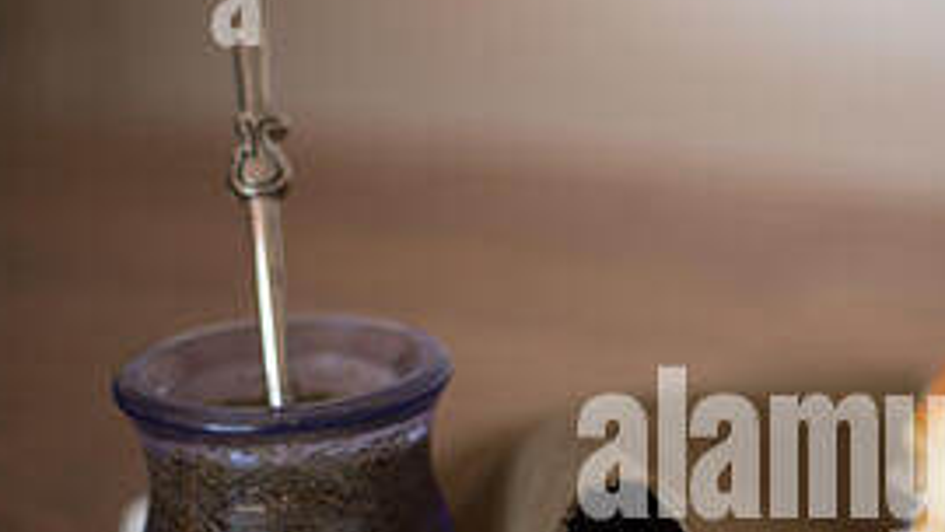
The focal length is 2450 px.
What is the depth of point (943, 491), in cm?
64.8
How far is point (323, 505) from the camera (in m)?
0.59
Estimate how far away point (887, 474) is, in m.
0.71
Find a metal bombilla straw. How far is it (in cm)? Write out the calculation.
Position in the image: (264, 204)
Edge pixels: (250, 47), (278, 407)
Size in pixels = √((278 − 250)² + (407 − 47)²) = 361 px
Real size ≈ 8.6 cm
Depth = focal length × real size / size in pixels = 2450 × 8.6 / 361 = 58.4 cm
